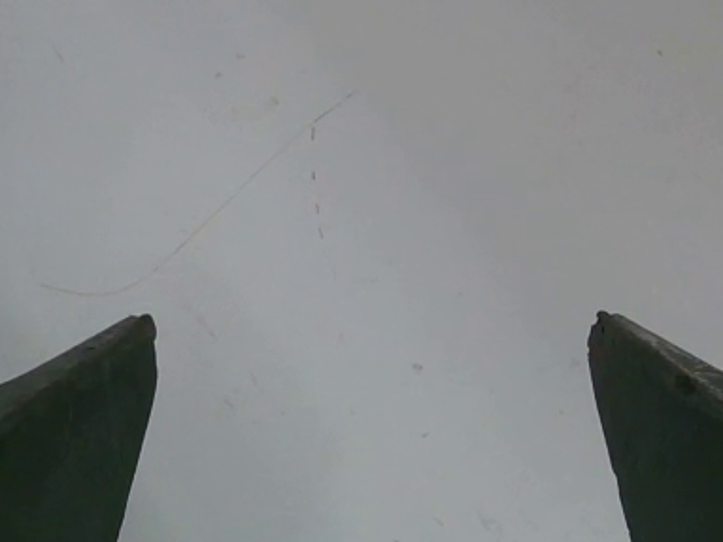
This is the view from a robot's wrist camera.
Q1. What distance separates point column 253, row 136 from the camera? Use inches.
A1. 13.2 inches.

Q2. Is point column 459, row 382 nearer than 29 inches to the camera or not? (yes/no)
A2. Yes.

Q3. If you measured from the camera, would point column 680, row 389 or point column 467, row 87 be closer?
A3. Point column 680, row 389.

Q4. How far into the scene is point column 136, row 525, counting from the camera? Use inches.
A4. 12.6 inches.

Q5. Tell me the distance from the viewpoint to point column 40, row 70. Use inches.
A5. 13.6 inches.

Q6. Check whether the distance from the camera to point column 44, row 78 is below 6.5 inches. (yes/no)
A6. No.

